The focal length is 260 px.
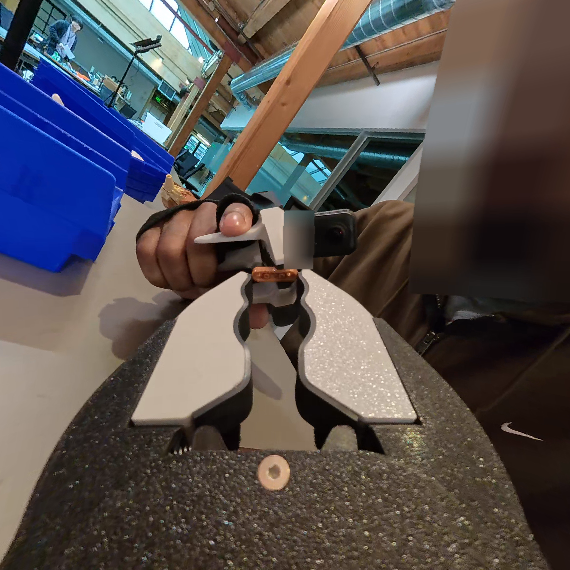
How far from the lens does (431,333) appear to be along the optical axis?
0.309 m

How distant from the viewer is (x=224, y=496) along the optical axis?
45 mm

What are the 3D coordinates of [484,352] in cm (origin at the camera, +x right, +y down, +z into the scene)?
(20.2, 6.9, 27.1)

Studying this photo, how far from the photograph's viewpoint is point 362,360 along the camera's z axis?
0.078 m

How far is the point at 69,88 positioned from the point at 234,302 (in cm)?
85.6

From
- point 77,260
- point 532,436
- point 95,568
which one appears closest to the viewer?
point 95,568

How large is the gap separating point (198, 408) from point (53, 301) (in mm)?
207

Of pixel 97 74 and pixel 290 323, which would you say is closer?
pixel 290 323

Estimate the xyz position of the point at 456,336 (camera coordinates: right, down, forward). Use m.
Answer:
(0.188, 0.058, 0.293)

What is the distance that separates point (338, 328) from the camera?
0.295 ft

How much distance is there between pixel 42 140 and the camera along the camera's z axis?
173 mm

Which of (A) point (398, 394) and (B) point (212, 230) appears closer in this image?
(A) point (398, 394)

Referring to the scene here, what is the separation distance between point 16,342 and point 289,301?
0.166m

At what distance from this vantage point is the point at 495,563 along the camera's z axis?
39 mm

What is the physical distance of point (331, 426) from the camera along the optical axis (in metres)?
0.069

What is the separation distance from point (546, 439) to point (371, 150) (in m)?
4.253

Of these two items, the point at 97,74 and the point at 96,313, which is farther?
the point at 97,74

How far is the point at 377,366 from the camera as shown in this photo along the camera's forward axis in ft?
0.251

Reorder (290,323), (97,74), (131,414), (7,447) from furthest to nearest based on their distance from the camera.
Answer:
(97,74) > (290,323) > (7,447) > (131,414)

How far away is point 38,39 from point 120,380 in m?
7.109

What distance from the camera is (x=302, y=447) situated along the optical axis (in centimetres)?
24.6

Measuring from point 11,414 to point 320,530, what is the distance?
163 millimetres

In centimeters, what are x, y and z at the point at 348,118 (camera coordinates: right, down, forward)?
(81.0, -213.0, 350.0)
